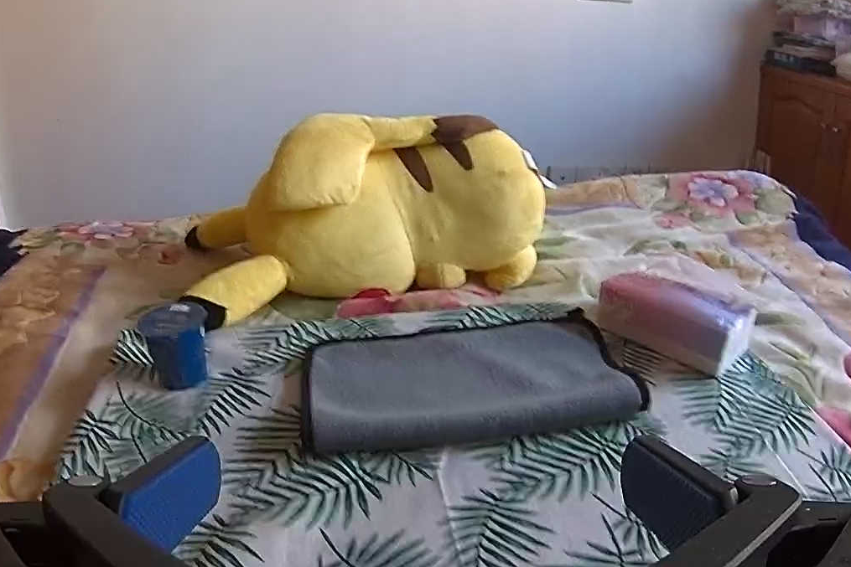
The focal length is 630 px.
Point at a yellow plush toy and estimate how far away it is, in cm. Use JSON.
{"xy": [360, 203], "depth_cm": 72.2}
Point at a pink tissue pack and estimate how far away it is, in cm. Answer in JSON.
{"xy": [696, 327], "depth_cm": 55.7}
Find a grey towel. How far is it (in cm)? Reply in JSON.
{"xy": [440, 388], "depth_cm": 53.4}
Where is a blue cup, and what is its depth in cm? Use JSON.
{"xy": [174, 327], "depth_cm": 53.3}
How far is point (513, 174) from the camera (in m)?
0.757
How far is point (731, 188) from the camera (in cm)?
105.7
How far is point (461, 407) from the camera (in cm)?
50.0
